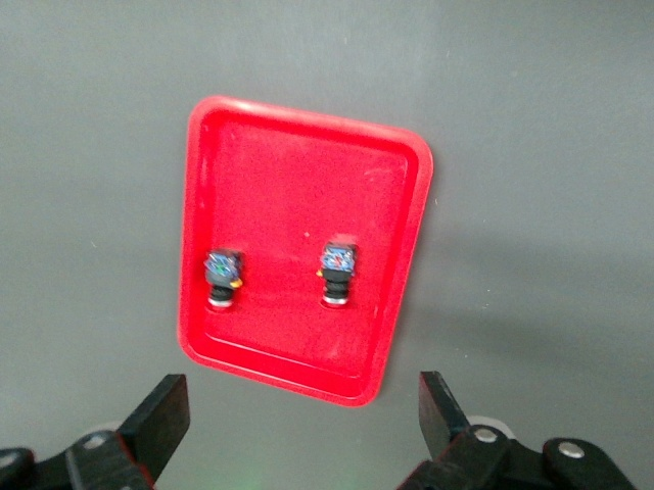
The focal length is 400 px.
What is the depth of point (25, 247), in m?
0.565
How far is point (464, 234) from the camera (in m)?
0.429
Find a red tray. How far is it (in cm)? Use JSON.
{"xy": [284, 181], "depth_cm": 45.4}
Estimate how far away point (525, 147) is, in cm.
39.2
